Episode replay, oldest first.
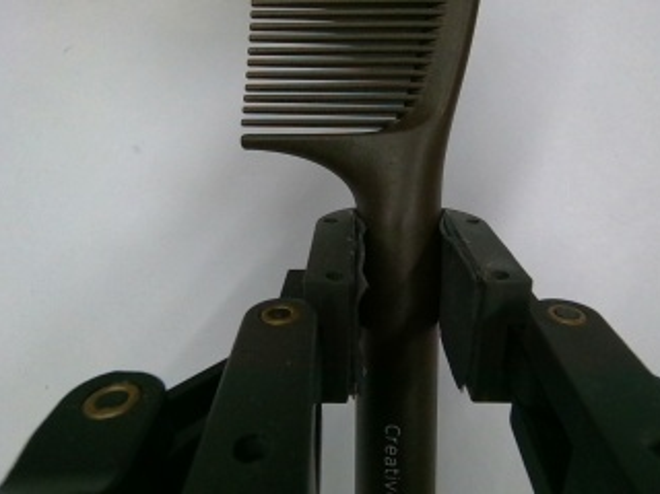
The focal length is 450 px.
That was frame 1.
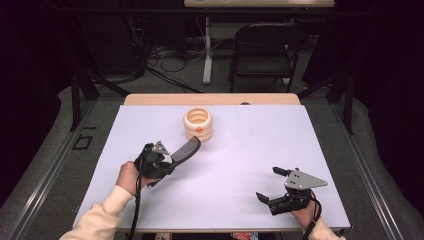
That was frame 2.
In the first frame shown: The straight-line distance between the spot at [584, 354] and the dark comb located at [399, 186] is 4 cm.
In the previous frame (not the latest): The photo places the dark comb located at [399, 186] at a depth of 9 cm.
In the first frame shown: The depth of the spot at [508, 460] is 13 cm.
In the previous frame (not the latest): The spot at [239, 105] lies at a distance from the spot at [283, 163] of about 3 cm.
